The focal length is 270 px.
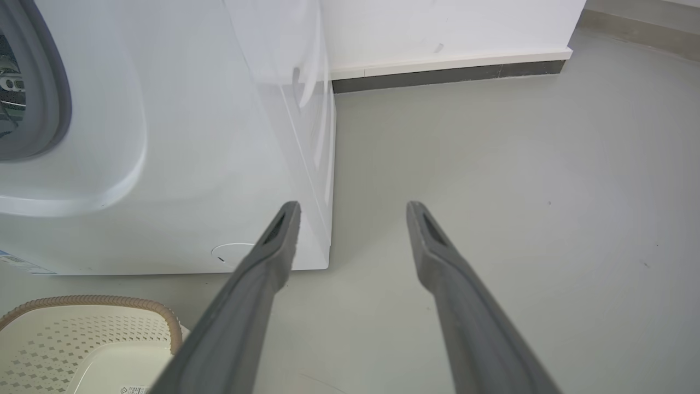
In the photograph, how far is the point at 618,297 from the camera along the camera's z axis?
0.406m

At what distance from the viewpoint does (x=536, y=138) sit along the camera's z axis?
0.635m

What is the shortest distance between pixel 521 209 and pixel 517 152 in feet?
0.533

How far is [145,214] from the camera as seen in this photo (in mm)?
320

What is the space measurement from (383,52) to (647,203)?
686 millimetres

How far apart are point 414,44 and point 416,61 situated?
47 millimetres

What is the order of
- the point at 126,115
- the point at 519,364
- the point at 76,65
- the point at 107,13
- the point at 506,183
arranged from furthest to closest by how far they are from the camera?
the point at 506,183, the point at 126,115, the point at 76,65, the point at 107,13, the point at 519,364

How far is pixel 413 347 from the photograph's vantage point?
0.400 m

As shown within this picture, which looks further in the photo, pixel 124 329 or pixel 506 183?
pixel 506 183

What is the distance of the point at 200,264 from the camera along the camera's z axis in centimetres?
44.1

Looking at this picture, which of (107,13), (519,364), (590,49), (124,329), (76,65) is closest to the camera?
(519,364)

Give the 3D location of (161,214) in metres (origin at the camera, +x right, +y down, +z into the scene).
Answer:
(-0.224, 0.025, 0.321)

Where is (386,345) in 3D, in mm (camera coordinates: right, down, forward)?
(59, 230, 407)

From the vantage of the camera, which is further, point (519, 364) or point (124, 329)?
point (124, 329)

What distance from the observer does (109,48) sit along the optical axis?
18.5cm

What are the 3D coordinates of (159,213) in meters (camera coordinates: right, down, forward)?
(-0.225, 0.024, 0.319)

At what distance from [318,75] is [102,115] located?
0.347 metres

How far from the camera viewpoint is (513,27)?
687 millimetres

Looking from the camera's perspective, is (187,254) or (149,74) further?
(187,254)

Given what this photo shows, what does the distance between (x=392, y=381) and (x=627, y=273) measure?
42.7 centimetres

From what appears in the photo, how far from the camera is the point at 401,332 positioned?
1.359ft

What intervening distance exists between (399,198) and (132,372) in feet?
1.809

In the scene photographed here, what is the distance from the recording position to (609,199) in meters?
0.513
